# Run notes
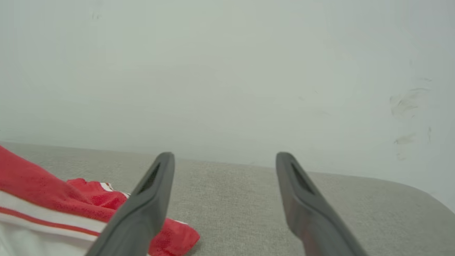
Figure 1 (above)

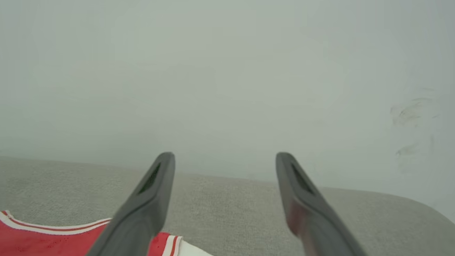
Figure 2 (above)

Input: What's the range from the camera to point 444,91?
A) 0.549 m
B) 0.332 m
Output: A
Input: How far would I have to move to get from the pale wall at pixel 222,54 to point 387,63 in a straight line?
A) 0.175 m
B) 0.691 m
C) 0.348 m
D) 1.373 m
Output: C
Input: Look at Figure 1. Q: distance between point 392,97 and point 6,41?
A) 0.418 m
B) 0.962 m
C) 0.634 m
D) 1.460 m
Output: B
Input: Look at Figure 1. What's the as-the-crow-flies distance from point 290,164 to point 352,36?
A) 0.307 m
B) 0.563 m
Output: B
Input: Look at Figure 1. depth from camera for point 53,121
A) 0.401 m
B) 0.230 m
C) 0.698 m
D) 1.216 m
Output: C
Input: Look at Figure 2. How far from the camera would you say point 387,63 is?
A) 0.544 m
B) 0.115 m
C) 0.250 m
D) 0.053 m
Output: A
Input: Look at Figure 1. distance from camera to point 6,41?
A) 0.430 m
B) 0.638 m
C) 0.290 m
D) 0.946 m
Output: B
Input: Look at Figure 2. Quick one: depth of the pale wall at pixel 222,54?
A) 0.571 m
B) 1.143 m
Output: A
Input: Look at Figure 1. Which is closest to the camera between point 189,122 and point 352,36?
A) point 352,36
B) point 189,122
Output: A
